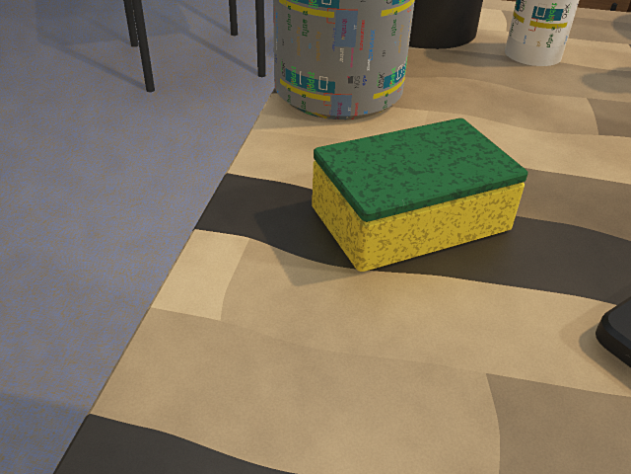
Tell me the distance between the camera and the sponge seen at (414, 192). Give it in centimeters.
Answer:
approximately 27.7 cm
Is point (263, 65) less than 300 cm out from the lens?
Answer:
yes
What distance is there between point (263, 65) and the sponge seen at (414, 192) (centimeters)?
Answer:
approximately 191.9 cm
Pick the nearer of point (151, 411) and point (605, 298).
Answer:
point (151, 411)
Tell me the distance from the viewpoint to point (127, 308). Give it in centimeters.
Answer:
approximately 127.7 cm
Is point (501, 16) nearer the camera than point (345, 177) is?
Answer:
no
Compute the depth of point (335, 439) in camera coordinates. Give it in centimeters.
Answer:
approximately 22.1 cm
